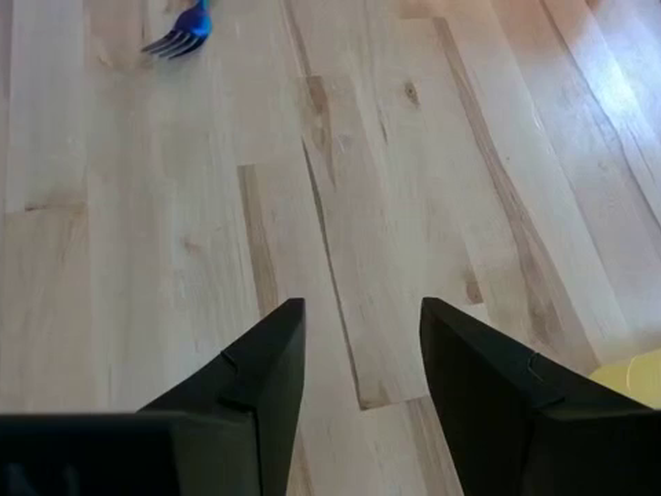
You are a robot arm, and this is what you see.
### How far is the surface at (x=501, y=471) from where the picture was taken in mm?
70

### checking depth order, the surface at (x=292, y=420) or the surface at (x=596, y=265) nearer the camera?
surface at (x=292, y=420)

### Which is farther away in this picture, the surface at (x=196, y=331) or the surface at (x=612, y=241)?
surface at (x=612, y=241)

